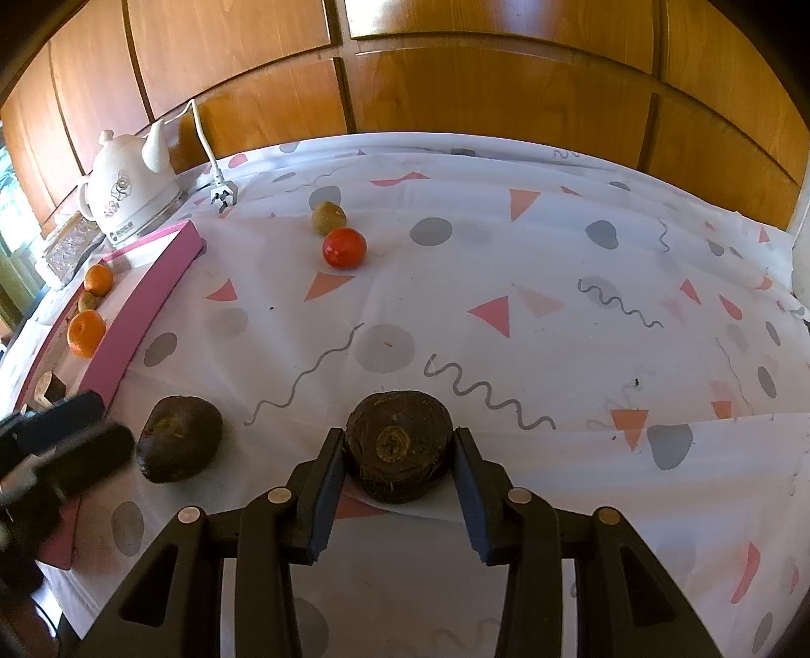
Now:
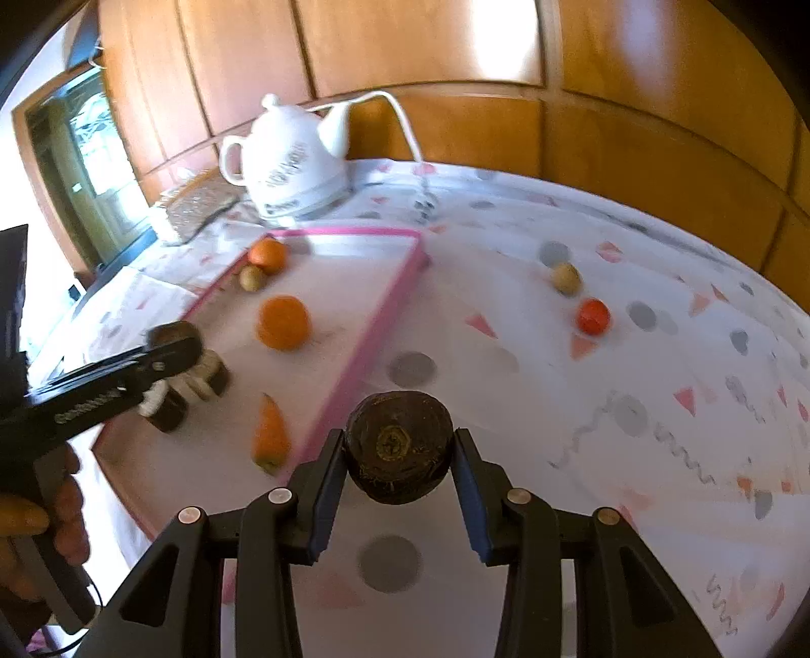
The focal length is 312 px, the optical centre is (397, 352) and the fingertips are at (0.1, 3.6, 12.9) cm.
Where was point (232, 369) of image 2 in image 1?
[66, 383]
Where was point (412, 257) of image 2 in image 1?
[167, 250]
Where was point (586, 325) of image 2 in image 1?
[330, 258]
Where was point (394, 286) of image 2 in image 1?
[141, 281]
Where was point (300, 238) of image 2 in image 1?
[122, 257]
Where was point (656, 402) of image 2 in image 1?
[434, 326]
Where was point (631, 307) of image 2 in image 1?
[416, 227]
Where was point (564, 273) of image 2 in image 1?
[319, 213]
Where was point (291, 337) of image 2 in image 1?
[92, 347]
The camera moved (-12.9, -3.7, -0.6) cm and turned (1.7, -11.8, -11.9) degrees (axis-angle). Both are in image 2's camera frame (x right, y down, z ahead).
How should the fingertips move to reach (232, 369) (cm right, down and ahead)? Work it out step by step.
In image 1: (66, 383)
Lens distortion: too large to triangulate
Estimated depth ≈ 22.0 cm
Right of the camera ≈ -13.0 cm
Down from the camera ≈ 1.3 cm
Offset = (right, down, depth) − fingertips = (-13.0, 1.3, 22.0) − (0.1, 3.6, 12.9) = (-13.1, -2.3, 9.1) cm
Is that point where the fingertips would close? no
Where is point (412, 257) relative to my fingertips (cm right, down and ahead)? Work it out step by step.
In image 1: (167, 250)
Lens distortion: too large to triangulate
Estimated depth ≈ 23.6 cm
Right of the camera ≈ 1.2 cm
Down from the camera ≈ -7.5 cm
Offset = (right, down, depth) − fingertips = (1.2, -7.5, 23.6) − (0.1, 3.6, 12.9) = (1.1, -11.1, 10.7) cm
Is that point where the fingertips would close? no
